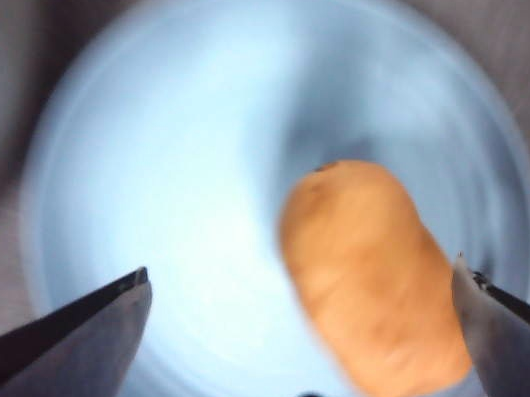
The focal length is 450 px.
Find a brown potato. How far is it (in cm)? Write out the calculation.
Pixel: (370, 271)
Edges: (310, 173), (438, 389)
Size in the image = √((438 − 310)² + (389 − 173)²) = 251 px
Actual size ≈ 8.7 cm
Distance from the camera = focal length × actual size / size in the image = 450 × 8.7 / 251 = 15.6 cm
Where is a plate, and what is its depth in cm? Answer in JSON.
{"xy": [248, 78], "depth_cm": 19.2}
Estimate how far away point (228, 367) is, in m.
0.210
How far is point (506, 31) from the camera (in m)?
0.189
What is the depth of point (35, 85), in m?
0.178
